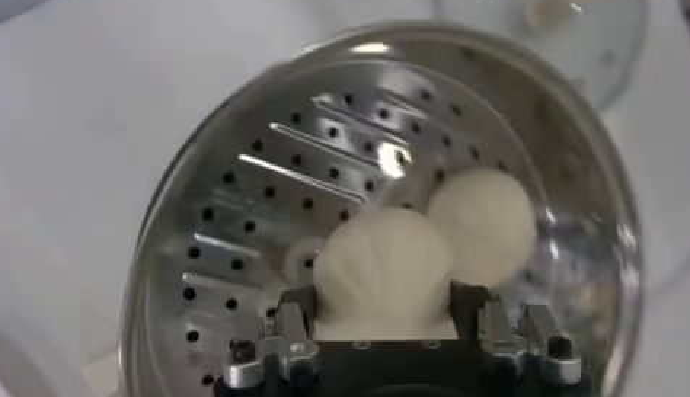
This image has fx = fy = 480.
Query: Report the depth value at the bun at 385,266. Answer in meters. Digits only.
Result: 0.216
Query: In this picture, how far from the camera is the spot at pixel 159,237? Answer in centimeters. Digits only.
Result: 25.8
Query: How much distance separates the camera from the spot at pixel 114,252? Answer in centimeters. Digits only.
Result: 39.3
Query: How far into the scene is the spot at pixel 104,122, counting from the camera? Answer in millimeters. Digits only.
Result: 384
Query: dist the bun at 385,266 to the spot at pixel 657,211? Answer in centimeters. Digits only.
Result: 50.2
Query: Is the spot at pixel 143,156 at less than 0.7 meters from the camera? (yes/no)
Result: yes
